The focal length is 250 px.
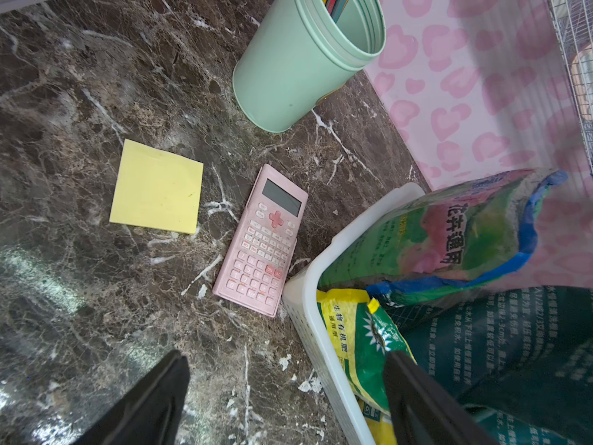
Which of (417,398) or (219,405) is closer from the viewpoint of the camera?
(417,398)

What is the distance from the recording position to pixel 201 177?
27.1 cm

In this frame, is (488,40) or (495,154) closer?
(488,40)

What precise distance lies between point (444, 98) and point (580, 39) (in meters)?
0.220

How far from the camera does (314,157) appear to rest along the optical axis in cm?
39.3

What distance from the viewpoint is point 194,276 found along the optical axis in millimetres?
258

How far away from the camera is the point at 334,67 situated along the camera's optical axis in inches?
9.52

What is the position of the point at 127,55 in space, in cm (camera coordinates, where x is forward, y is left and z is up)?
(25.1, 17.6, 16.3)

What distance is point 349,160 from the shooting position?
1.461ft

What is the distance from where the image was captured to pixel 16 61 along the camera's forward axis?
0.197 m

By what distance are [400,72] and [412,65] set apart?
0.024 m

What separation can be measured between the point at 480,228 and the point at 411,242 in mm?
52

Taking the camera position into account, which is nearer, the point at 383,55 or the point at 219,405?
the point at 219,405

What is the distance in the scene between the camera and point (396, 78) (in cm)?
52.0

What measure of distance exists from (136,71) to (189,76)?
2.19 inches

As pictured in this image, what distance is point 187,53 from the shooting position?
0.290 metres

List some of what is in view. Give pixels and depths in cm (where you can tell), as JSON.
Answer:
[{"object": "pink calculator", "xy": [260, 240], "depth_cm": 29.4}, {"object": "white basket", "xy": [308, 331]}]

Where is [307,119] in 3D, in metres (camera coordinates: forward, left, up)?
(0.397, -0.016, 0.153)
